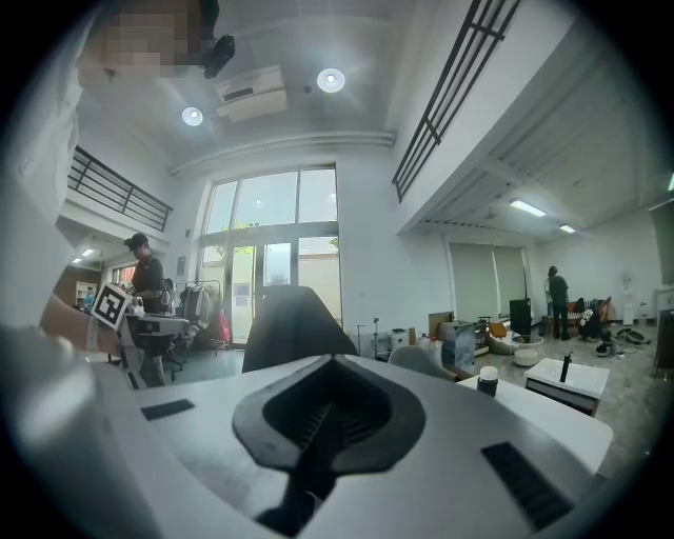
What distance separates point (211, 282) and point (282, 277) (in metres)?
1.598

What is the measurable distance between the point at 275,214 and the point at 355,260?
2031 mm

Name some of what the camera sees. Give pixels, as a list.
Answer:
- backpack (291, 328)

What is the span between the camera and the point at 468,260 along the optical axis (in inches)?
115.63

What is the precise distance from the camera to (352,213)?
304.7 cm

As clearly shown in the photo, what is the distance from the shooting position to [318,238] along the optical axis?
3184 millimetres

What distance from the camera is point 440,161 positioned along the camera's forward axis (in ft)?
4.489

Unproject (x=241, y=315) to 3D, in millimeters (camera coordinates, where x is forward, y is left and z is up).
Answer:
(2930, 1984, -847)

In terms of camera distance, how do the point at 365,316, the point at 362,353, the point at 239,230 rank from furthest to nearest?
the point at 239,230 > the point at 365,316 > the point at 362,353

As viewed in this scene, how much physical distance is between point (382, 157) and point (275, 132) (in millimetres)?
2600

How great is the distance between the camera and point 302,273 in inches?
122.18

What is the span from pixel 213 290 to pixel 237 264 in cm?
73.2

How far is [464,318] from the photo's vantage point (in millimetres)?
2750

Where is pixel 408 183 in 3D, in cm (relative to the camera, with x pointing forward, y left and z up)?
(255.1, -129.6, 167.5)

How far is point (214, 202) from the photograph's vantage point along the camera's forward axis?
3.293m

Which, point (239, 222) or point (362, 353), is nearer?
point (362, 353)

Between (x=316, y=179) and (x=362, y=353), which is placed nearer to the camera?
(x=362, y=353)

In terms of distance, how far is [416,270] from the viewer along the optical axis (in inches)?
112.93
